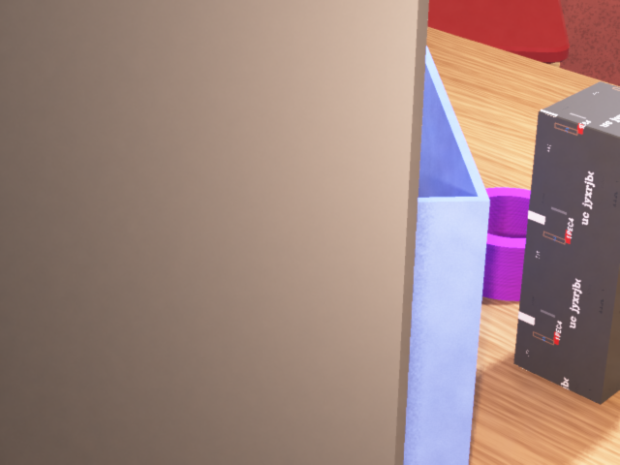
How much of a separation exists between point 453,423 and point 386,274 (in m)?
0.367

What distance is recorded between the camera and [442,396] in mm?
812

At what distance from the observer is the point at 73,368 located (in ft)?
1.894

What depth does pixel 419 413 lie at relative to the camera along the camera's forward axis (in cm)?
81.6

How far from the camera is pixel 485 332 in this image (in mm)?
1047

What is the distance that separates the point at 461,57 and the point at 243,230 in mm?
1109

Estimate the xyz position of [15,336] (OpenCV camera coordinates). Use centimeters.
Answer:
(-12.6, 4.5, 58.8)

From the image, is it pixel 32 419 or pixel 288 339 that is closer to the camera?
pixel 288 339

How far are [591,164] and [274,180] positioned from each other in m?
0.462

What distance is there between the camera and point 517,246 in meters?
1.069

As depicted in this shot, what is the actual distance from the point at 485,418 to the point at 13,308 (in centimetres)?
45.2

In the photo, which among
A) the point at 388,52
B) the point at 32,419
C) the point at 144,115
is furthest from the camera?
the point at 32,419

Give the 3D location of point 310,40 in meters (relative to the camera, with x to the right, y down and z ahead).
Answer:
(0.000, -0.063, 0.450)

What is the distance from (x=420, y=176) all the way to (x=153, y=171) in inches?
19.01

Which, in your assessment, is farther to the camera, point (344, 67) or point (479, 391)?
point (479, 391)

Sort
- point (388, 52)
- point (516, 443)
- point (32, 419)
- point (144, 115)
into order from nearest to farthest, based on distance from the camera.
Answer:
point (388, 52) < point (144, 115) < point (32, 419) < point (516, 443)

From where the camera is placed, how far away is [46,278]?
563mm

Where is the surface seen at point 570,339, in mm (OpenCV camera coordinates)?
(182, 75, 962)

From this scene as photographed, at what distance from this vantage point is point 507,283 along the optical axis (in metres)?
1.082

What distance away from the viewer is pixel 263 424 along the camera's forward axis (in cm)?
53.4

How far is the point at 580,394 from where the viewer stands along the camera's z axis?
0.973 m

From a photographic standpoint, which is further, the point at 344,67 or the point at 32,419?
the point at 32,419

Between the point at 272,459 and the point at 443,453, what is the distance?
0.311 m
